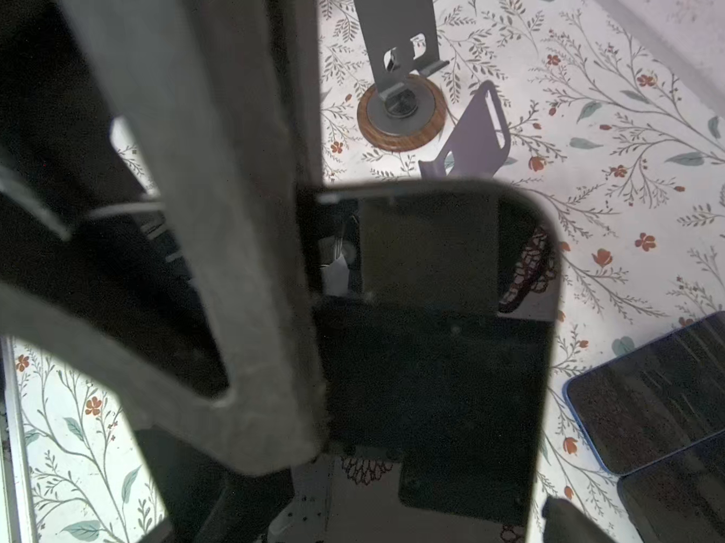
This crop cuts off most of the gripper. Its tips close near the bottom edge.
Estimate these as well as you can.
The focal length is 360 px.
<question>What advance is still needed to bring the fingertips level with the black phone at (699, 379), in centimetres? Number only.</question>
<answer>15.7</answer>
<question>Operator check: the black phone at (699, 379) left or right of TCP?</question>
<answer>right</answer>
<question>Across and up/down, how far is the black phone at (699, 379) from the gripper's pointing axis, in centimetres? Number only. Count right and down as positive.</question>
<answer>24.4, 7.6</answer>
